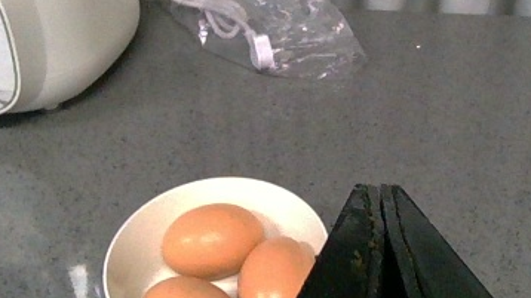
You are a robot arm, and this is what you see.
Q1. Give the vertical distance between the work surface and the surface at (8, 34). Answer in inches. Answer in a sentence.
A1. Its height is 3.9 in.

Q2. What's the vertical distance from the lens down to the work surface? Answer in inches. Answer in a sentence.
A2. The camera is at 11.5 in.

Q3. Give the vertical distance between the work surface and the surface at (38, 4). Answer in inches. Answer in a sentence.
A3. Its height is 4.4 in.

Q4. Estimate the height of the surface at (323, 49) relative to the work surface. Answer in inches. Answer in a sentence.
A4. It's 0.8 in up.

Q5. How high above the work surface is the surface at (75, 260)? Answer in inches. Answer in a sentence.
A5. Its height is 0.0 in.

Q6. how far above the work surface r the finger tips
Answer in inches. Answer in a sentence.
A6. I'd estimate 8.8 in.

